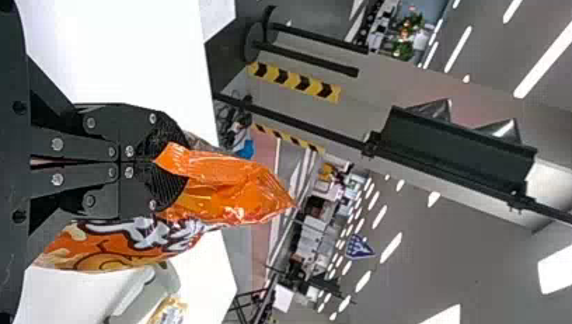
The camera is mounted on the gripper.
Give the depth of the spot at pixel (276, 14) relative to the camera. [m]
2.70
What's the depth to the spot at pixel (314, 223), in m?
10.39
What is the distance between the camera and the spot at pixel (220, 48), in m?
2.04
